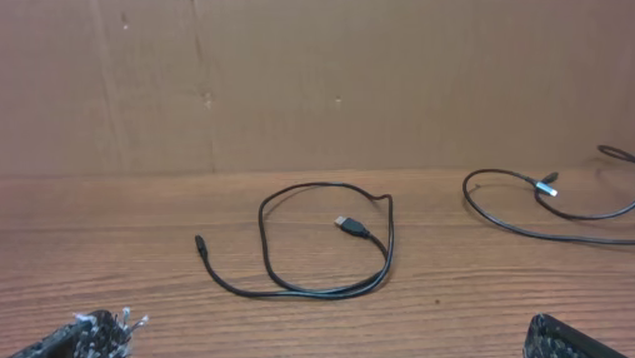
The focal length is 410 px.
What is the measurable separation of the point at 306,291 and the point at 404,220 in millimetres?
169

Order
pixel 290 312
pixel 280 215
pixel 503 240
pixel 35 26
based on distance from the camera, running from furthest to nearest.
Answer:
pixel 35 26 → pixel 280 215 → pixel 503 240 → pixel 290 312

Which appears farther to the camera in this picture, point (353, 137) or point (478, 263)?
point (353, 137)

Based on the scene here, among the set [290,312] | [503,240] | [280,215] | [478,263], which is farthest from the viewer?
[280,215]

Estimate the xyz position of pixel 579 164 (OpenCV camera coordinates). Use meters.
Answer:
(0.413, -0.023, 0.623)

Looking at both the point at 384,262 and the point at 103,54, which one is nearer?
the point at 384,262

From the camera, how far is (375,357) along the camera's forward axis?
0.310 meters

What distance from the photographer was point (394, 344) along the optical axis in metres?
0.320

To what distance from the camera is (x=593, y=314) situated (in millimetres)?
339

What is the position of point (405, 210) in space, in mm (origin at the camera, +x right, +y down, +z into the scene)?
(113, 41, 514)

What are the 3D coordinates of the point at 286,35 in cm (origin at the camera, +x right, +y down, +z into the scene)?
(-4.2, -19.8, 56.5)

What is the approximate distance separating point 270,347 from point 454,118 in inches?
17.06

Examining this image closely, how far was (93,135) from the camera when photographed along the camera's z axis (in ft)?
2.080

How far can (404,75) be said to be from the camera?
1.906ft

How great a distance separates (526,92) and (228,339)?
52.4 centimetres

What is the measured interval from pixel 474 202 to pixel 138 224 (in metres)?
0.431

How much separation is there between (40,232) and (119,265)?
148 mm

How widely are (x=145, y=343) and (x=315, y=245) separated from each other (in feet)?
0.630

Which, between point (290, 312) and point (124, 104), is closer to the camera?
point (290, 312)

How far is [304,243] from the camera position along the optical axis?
0.457 meters

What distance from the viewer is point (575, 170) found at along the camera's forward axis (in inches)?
23.83

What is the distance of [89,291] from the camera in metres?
0.395

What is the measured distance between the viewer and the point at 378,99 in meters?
0.596
